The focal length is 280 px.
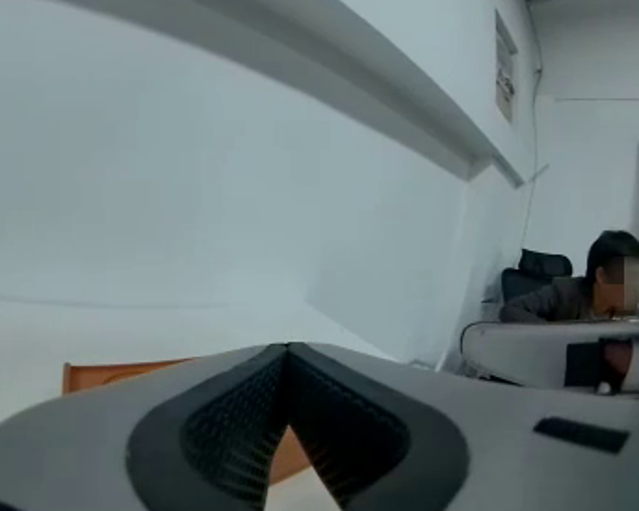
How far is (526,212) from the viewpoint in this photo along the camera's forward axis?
1.739 meters

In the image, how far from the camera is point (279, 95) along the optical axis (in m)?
0.613

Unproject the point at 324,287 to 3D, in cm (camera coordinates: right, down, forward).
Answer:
(1.5, 9.8, 87.1)

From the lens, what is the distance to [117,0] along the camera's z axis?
12.52 inches

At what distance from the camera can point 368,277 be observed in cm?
101.5

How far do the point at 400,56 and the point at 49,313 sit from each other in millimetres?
1013

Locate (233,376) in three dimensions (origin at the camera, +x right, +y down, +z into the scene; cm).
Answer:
(-2.6, 3.9, 8.4)

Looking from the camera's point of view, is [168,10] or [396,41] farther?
[396,41]

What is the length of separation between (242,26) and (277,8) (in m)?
0.101

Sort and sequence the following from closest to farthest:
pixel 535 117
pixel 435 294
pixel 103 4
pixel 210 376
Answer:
pixel 210 376
pixel 103 4
pixel 435 294
pixel 535 117

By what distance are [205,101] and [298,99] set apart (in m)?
0.253

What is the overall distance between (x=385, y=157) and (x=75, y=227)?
91.4cm

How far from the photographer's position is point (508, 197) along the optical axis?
164.0 cm

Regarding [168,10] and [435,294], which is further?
[435,294]

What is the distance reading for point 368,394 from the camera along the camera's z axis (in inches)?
2.98

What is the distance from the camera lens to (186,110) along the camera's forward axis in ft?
1.587

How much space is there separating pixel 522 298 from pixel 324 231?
37.51 inches

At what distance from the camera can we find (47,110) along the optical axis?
12.36 inches

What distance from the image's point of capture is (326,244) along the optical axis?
0.832m

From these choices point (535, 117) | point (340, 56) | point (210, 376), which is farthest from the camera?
point (535, 117)

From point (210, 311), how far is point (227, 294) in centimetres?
6.0

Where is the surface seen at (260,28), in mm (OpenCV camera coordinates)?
(-130, -543, 529)

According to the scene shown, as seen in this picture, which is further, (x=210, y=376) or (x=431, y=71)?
(x=431, y=71)
